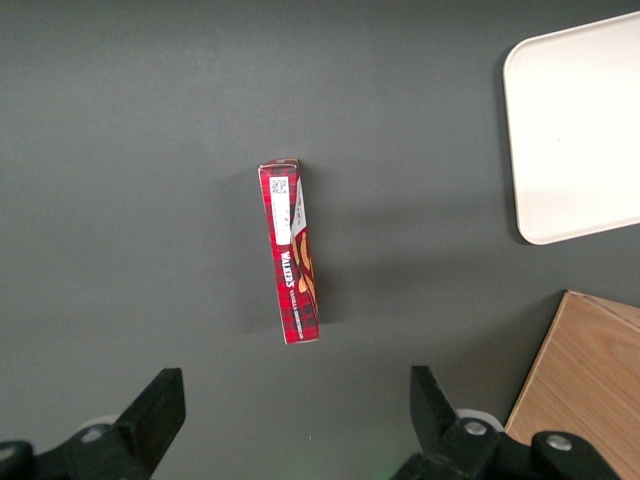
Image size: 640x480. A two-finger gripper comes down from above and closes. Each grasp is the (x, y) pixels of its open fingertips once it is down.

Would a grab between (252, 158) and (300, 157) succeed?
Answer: No

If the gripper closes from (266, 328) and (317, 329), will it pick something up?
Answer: No

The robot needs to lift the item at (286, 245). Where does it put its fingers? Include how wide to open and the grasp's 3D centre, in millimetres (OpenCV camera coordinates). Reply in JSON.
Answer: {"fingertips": [[258, 261], [316, 244]], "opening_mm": 72, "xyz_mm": [-42, 9, 460]}

